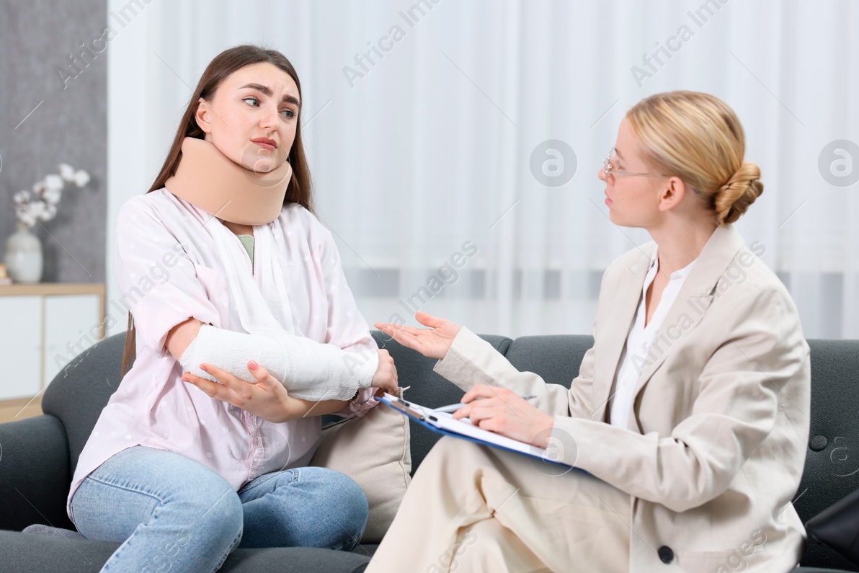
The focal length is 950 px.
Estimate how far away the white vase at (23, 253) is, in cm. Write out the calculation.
Endpoints: (20, 223), (20, 283)
True span ≈ 22.7 cm
Span in the image = 283 - 223 = 60 px
Depth = focal length × true span / span in the image = 950 × 22.7 / 60 = 359.4 cm
